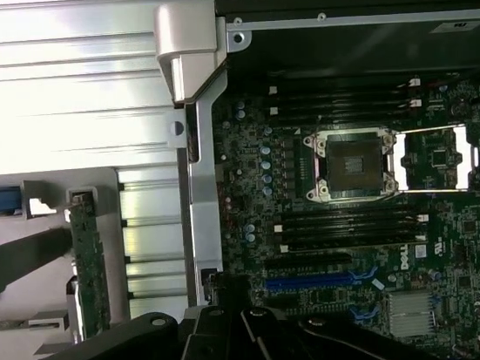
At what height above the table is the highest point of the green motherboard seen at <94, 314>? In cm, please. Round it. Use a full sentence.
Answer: The top of the green motherboard seen at <94, 314> is 8cm above the table.
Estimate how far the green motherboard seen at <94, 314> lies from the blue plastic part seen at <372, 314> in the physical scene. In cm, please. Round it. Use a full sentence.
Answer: The green motherboard seen at <94, 314> lies at a distance from the blue plastic part seen at <372, 314> of about 27cm.
